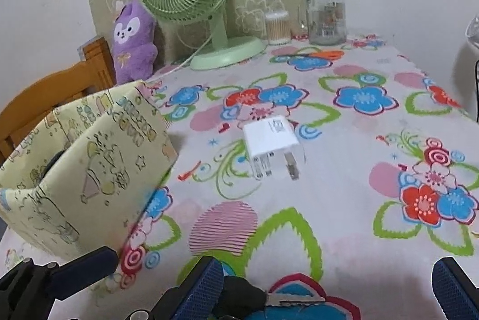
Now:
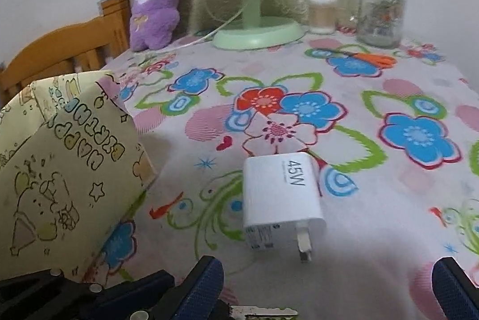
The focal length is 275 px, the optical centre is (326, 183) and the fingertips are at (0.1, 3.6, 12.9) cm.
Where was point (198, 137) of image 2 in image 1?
[202, 128]
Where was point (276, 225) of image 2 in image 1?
[271, 152]
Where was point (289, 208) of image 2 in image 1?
[278, 142]
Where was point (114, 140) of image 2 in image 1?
[149, 126]
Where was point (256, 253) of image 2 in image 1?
[261, 180]
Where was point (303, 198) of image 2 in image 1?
[286, 136]
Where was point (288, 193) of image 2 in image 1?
[275, 136]
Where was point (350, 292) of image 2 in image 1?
[327, 187]
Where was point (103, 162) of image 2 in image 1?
[143, 142]
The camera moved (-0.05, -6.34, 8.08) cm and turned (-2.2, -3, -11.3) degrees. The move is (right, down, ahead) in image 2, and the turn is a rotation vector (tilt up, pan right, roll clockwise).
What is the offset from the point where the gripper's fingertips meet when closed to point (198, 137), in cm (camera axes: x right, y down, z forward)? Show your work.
Same point in image 1: (202, 128)
Lens distortion: too large to triangulate
Depth ≈ 23.1 cm
Right of the camera ≈ -11.8 cm
Down from the camera ≈ -4.3 cm
Offset = (right, down, depth) - fingertips = (-11.8, -4.3, 23.1) - (0.1, 3.6, 12.9) = (-11.9, -7.9, 10.2) cm
Would the fingertips close on that exact spot? no
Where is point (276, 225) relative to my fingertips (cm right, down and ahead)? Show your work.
Same point in image 1: (271, 152)
Lens distortion: small
With the camera's turn undone = (271, 152) rotated by (2.2, 3, 11.3) degrees = (294, 133)
Parallax in y = 133 - 225 = -92 px
Pixels from centre = 133 - 183 = -50 px
Depth = (focal length · move down - pixels from centre · move ahead) / parallax = (275 · (-6.34) - (-50) · 8.08) / (-92) = (-1743.5 - (-404)) / (-92) = -1339.5 / (-92) = 14.6 cm
Right of the camera = (x - centre x) · depth / focal length = (276 - 326) · 14.6 / 275 = -2.7 cm
Down from the camera = (y - centre y) · depth / focal length = (225 - 183) · 14.6 / 275 = 2.2 cm
Offset = (right, down, depth) - fingertips = (-2.7, 2.2, 14.6) - (0.1, 3.6, 12.9) = (-2.8, -1.4, 1.7) cm
Would the fingertips close on that exact spot? no
